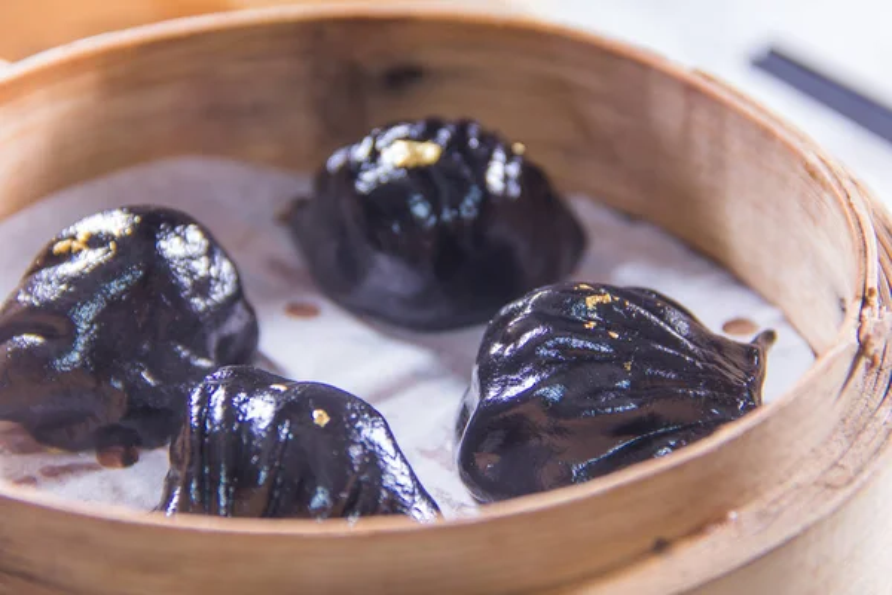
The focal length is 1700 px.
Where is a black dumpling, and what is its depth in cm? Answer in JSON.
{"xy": [595, 387], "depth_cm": 29.0}
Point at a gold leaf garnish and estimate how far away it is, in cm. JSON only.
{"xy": [412, 153], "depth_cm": 34.7}
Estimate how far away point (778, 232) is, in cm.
33.8
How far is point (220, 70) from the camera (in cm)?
37.4
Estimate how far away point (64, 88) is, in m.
0.352
